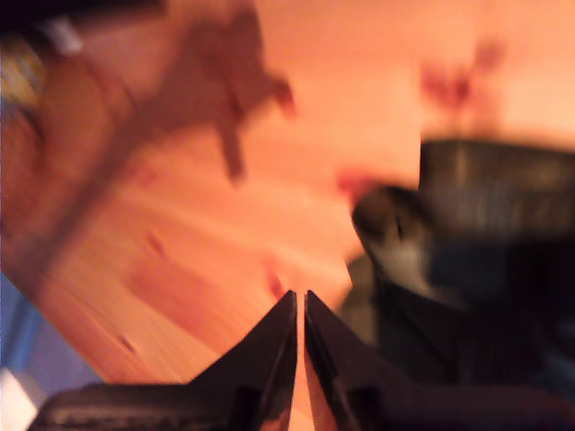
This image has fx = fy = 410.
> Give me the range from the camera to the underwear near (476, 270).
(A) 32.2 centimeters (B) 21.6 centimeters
(B) 21.6 centimeters
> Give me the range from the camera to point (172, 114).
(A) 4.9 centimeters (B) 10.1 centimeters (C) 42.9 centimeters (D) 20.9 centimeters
(C) 42.9 centimeters
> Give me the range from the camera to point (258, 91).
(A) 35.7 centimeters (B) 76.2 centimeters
(A) 35.7 centimeters
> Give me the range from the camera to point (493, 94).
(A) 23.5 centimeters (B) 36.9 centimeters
(A) 23.5 centimeters
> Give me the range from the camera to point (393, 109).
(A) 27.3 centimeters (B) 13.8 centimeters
(A) 27.3 centimeters
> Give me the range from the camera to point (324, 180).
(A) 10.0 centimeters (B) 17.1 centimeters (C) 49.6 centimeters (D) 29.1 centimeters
(D) 29.1 centimeters
